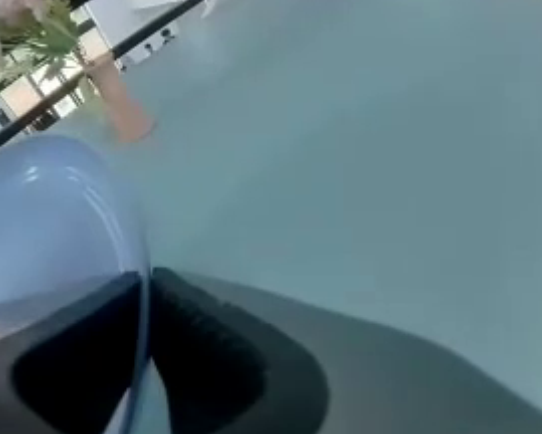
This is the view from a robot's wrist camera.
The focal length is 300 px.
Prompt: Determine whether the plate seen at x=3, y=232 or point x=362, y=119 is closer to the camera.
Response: Going with the plate seen at x=3, y=232.

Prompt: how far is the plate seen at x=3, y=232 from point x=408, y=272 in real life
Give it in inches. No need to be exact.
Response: My estimate is 11 inches.

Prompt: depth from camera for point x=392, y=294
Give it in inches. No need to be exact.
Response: Roughly 9 inches.

